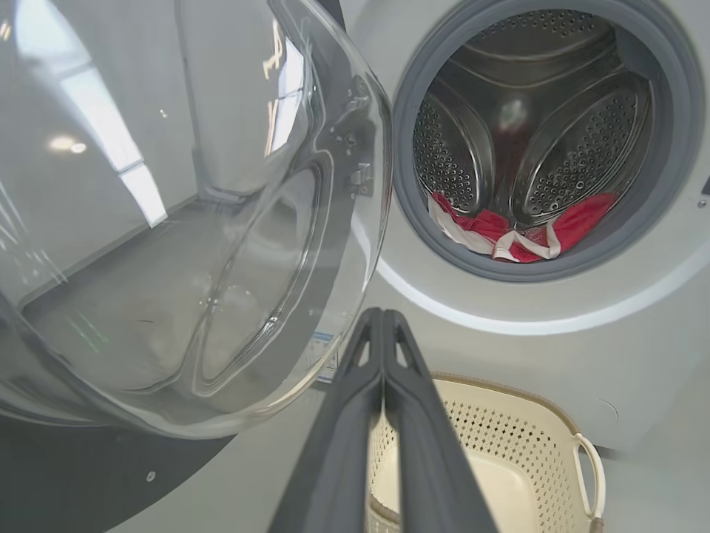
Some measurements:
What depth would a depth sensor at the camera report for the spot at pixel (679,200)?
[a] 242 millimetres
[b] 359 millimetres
[b] 359 millimetres
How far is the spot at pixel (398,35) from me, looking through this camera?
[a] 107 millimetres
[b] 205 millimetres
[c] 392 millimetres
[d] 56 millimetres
[c] 392 millimetres
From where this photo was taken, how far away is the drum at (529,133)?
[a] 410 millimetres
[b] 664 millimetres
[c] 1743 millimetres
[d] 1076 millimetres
[b] 664 millimetres
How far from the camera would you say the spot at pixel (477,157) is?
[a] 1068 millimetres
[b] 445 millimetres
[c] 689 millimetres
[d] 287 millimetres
[c] 689 millimetres
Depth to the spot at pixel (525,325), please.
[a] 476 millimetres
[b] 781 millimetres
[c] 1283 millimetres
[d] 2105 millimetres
[a] 476 millimetres
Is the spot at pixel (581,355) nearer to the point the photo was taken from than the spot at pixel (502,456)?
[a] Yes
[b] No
[a] Yes
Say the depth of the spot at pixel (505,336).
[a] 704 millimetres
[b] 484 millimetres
[b] 484 millimetres
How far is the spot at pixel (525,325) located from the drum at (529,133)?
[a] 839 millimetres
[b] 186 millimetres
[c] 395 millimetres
[c] 395 millimetres
